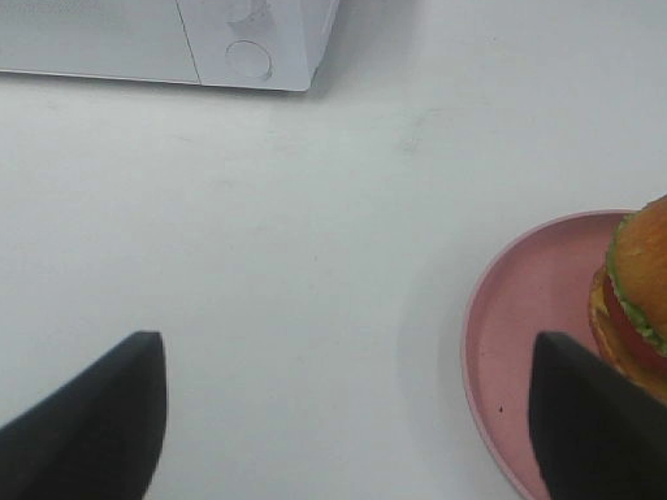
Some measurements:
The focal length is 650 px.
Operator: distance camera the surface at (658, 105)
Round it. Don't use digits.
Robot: Twenty inches.
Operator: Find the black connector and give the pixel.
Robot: Not in this picture.
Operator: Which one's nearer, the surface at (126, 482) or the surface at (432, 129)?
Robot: The surface at (126, 482).
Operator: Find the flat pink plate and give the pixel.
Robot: (532, 311)
